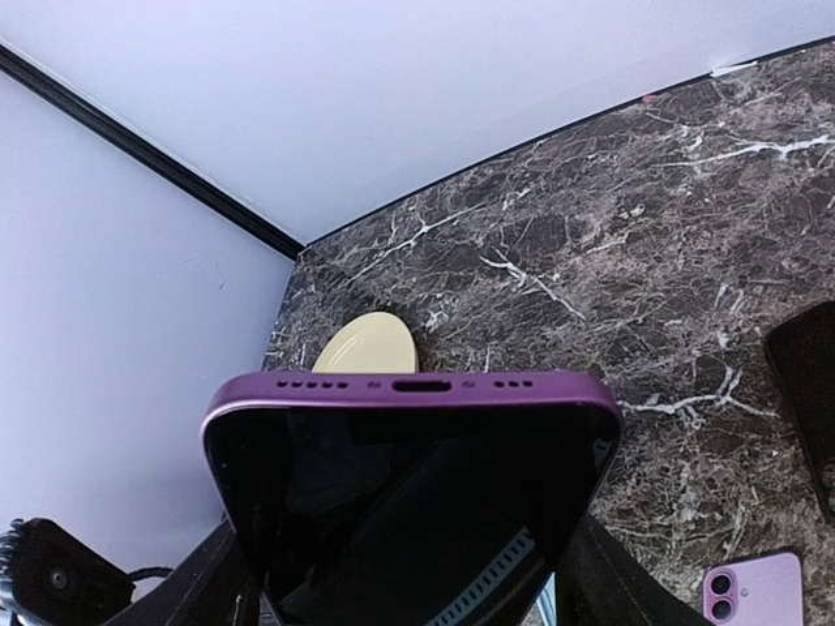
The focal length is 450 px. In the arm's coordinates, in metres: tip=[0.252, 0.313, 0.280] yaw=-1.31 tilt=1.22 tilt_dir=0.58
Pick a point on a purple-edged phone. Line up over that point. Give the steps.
Purple-edged phone: pixel (422, 498)
Where the gripper would land: (407, 540)
Gap right in the image ≈ 0.021 m
Gap up in the image ≈ 0.004 m
Image right, in the arm's axes = (cos(yaw), sin(yaw)) = (cos(-1.31), sin(-1.31)) = (0.258, -0.966)
Image up, in the arm's axes = (-sin(yaw), cos(yaw)) = (0.966, 0.258)
Move = gap right * image right + gap up * image up = 0.021 * (0.258, -0.966) + 0.004 * (0.966, 0.258) = (0.009, -0.019) m
Target = tip + move = (0.252, 0.313) + (0.009, -0.019) = (0.261, 0.294) m
Distance to move = sqrt(0.009^2 + (-0.019)^2) = 0.021 m
Lined up already (within 0.02 m)? 0.021 >= 0.02, so no
